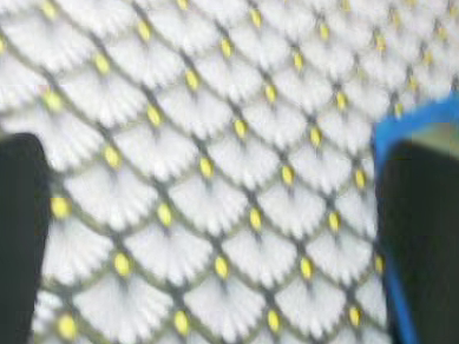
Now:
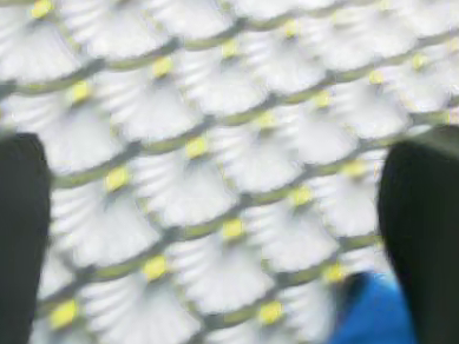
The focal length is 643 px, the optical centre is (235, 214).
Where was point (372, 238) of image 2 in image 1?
out of view
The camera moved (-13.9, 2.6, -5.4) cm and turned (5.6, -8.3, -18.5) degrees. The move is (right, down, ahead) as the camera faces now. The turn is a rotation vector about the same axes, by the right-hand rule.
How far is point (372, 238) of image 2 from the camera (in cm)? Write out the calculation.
Same point in image 1: out of view, so can't triangulate
Depth by eye ≈ 21.7 cm
